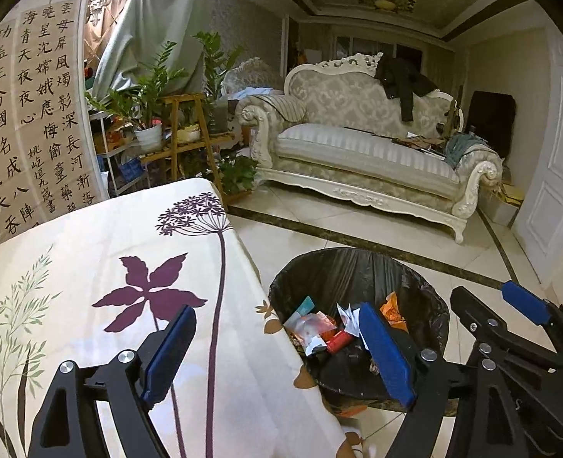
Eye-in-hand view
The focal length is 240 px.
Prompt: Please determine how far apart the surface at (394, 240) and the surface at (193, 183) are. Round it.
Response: 128 cm

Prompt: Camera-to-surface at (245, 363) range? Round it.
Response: 17 cm

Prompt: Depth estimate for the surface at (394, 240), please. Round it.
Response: 135 cm

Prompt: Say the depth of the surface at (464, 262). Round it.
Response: 120 cm

